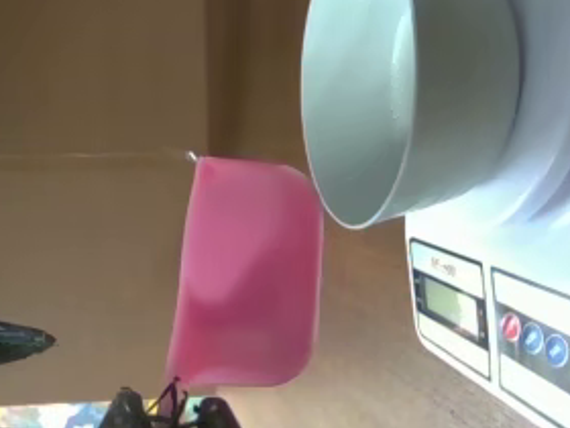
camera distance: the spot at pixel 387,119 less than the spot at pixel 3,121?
Yes.
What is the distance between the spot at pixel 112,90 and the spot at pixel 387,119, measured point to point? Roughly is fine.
31 inches.
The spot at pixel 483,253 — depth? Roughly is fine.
12 inches.
